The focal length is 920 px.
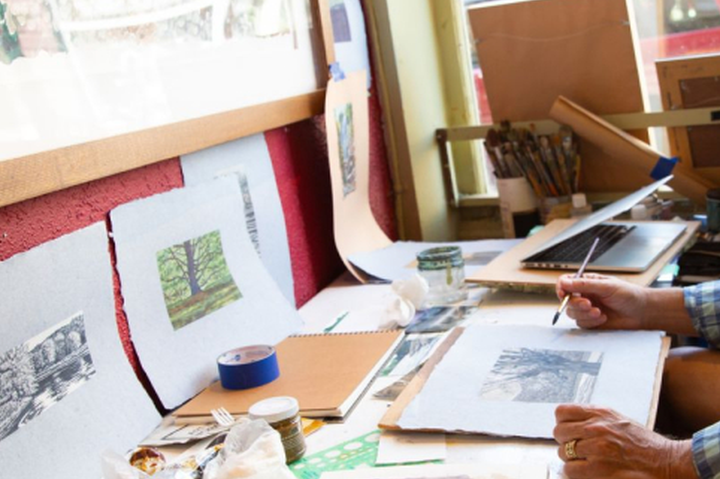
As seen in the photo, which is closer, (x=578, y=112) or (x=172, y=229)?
(x=172, y=229)

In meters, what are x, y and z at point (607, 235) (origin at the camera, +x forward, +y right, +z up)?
(1.74, 0.48, 0.01)

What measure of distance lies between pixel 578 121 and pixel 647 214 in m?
0.28

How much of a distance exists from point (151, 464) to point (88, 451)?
10cm

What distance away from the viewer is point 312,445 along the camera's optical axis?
3.73 feet

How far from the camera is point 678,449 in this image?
0.96m

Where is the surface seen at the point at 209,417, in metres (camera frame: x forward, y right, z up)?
(1.27, -0.20, -0.24)

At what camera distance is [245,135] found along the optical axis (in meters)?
1.59

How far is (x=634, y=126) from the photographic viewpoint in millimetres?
2126

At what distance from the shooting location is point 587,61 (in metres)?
2.15

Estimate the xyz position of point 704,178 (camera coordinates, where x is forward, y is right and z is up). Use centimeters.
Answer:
(208, 81, 15)

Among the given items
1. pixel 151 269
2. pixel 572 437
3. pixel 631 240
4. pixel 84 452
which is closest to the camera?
pixel 572 437

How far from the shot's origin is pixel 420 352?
4.54 feet

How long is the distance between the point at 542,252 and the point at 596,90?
0.67 m

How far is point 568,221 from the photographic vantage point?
192cm

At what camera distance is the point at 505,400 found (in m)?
1.13

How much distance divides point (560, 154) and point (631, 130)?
187mm

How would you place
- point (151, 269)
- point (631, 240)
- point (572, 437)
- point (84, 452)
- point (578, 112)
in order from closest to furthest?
point (572, 437), point (84, 452), point (151, 269), point (631, 240), point (578, 112)

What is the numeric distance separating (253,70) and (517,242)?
674 mm

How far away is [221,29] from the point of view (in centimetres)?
153

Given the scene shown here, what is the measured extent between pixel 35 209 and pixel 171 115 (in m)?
0.29

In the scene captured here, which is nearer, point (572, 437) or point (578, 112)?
point (572, 437)
